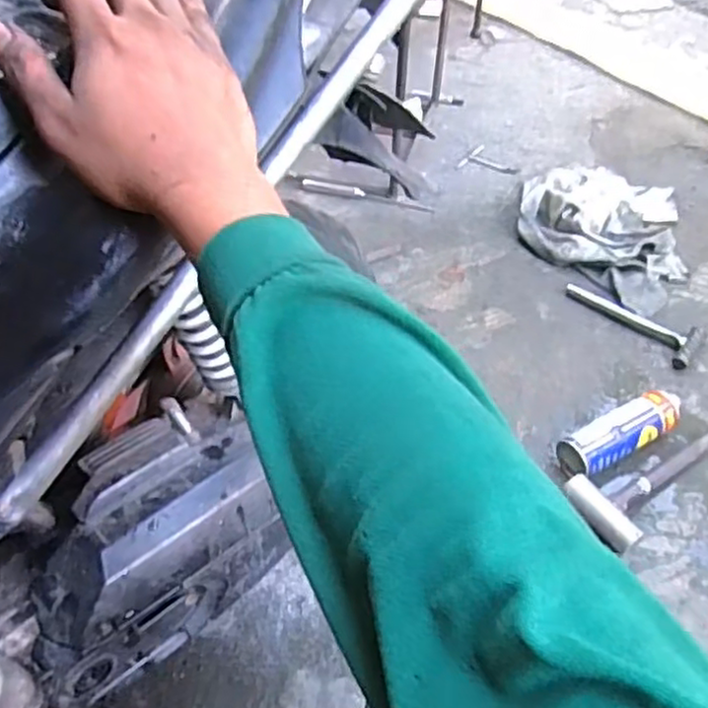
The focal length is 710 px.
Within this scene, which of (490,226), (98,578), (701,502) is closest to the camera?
(98,578)

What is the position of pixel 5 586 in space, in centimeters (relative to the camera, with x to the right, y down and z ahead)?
(-28.5, 19.0, 57.6)

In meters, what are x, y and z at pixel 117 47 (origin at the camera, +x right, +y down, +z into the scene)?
(-0.112, -0.145, 0.337)

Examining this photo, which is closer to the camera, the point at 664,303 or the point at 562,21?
the point at 664,303

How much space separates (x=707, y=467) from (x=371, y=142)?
74.0cm

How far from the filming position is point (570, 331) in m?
1.278

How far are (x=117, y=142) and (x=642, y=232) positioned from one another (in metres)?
1.297

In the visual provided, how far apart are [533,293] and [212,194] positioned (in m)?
1.099

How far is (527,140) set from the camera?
173.2 centimetres

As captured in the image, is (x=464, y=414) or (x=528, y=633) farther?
(x=464, y=414)

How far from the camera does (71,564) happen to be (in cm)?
56.1

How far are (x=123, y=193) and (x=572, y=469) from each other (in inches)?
34.40

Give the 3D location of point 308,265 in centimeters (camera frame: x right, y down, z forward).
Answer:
(-1.9, -3.6, 29.3)

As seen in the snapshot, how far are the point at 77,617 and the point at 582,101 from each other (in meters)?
1.790

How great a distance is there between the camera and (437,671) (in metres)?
0.232

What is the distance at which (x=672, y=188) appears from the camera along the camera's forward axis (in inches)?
62.76

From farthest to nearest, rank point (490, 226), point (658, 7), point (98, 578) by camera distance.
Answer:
point (658, 7), point (490, 226), point (98, 578)

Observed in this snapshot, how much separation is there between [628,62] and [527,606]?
227.4 centimetres

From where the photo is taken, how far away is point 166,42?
34.7 cm

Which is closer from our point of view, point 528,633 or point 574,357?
point 528,633

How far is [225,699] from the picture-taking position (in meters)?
0.863

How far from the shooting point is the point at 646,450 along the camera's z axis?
1.076 meters

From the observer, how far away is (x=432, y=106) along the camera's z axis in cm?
181.3
